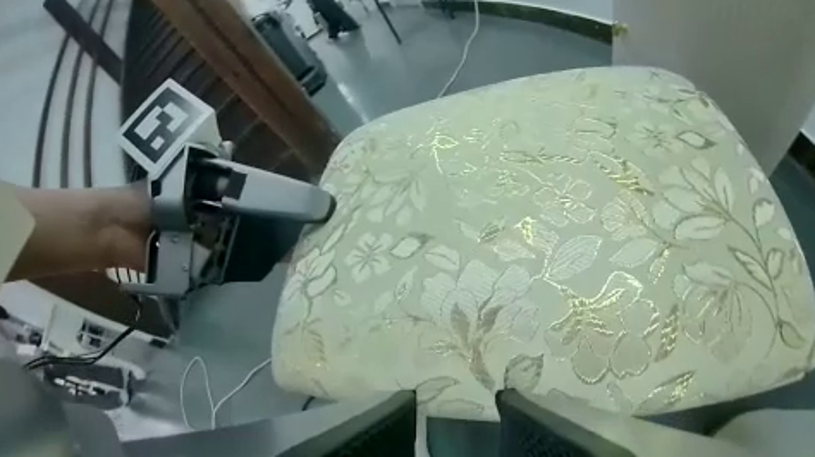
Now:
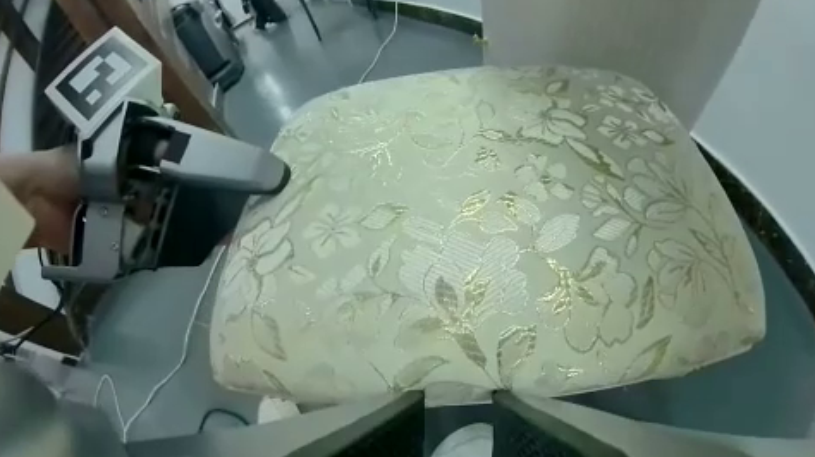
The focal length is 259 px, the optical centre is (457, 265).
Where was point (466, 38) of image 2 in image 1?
[552, 31]
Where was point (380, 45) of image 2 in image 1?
[465, 44]
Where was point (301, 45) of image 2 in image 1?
[374, 53]
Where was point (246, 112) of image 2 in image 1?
[333, 116]
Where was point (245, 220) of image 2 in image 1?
moved
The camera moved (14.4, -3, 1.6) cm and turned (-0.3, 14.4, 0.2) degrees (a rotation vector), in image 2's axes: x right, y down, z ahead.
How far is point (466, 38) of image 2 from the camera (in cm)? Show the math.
Same point in image 1: (552, 31)
Lens distortion: too large to triangulate
Depth ≈ 108.7 cm
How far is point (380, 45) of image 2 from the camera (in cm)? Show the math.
Same point in image 1: (465, 44)
Lens distortion: too large to triangulate
Depth ≈ 122.2 cm
